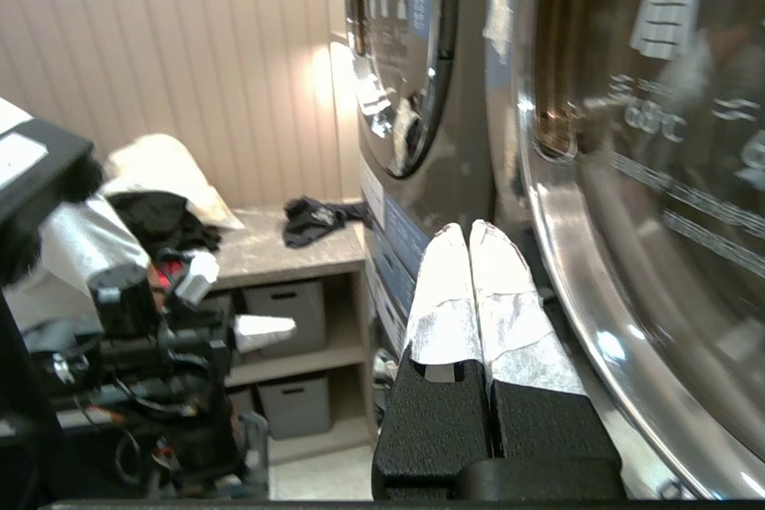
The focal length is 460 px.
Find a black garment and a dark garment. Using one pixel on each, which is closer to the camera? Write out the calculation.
Black garment: at (316, 218), depth ≈ 146.1 cm
Dark garment: at (164, 227), depth ≈ 121.1 cm
Depths: 121.1 < 146.1
Answer: dark garment
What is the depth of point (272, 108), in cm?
152.5
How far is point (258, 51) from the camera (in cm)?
143.7
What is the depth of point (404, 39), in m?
0.63
